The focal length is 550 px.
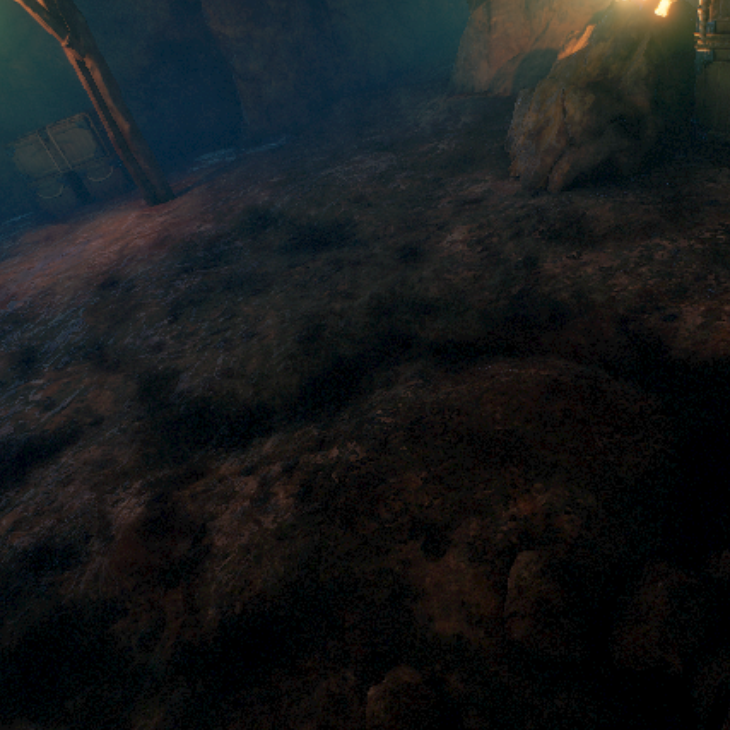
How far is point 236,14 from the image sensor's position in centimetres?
1284

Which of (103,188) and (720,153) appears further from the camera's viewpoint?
(103,188)

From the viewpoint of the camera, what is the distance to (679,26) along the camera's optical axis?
18.7ft

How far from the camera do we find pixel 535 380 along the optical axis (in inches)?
130

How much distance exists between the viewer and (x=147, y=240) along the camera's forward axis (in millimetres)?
9336

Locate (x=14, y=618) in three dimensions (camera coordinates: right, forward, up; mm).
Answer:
(-1975, 3009, -1439)

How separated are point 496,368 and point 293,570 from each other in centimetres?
184

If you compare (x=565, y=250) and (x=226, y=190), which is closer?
(x=565, y=250)

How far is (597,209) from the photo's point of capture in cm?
489

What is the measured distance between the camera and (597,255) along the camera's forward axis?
4.43m

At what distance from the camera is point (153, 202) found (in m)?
11.3

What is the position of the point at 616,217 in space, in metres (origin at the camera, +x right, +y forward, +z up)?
(2.11, 4.68, 1.20)

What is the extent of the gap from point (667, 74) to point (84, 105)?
16.6m

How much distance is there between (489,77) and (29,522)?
971 cm

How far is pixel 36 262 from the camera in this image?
1033cm

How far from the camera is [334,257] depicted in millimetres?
6219

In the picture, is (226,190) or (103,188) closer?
(226,190)

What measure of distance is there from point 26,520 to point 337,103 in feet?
39.0

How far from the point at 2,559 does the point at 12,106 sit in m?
17.0

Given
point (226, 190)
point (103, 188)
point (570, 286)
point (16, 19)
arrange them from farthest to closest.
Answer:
point (16, 19)
point (103, 188)
point (226, 190)
point (570, 286)

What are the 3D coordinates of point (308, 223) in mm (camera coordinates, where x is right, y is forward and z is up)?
(-735, 7487, 1833)

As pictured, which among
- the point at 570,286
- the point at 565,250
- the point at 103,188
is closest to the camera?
the point at 570,286

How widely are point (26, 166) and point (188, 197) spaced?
5.17 m
